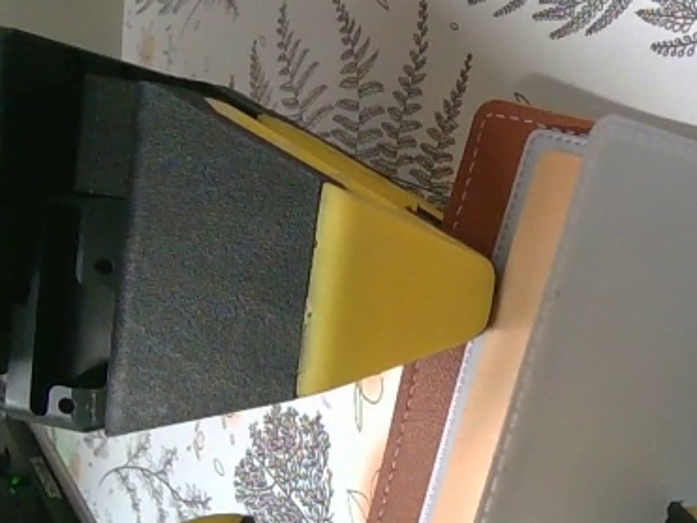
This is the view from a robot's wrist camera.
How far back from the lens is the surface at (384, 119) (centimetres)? 19.5 centimetres
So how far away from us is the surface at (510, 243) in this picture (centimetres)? 14.0 centimetres
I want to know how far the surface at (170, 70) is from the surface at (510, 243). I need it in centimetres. 22.1 centimetres
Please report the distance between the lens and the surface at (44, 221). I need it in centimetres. 13.6 centimetres
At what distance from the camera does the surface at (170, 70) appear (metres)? 0.320 metres
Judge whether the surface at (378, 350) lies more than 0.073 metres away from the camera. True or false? true
